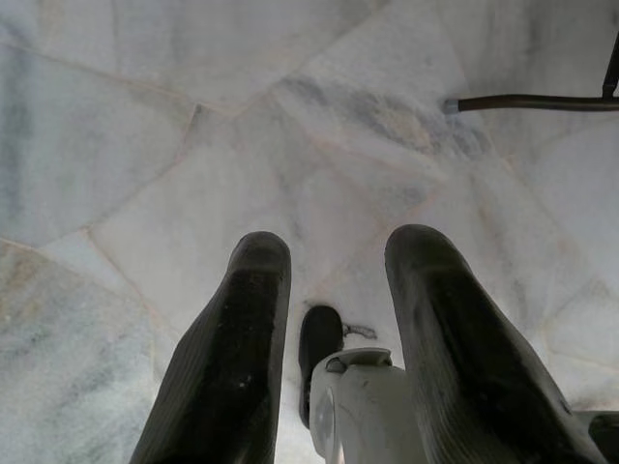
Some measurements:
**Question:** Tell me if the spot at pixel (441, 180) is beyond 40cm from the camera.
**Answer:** yes

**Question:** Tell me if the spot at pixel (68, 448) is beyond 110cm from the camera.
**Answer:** no

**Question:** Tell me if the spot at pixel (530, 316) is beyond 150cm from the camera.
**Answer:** no

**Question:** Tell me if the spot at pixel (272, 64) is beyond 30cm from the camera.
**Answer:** yes

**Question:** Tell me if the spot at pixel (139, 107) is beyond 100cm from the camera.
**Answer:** no

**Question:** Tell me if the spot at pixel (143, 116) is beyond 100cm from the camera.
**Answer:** no

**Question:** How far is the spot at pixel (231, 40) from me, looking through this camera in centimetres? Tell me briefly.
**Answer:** 68.4cm from the camera.

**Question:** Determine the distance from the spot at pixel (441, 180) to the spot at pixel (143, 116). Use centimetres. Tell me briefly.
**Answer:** ~52.5cm

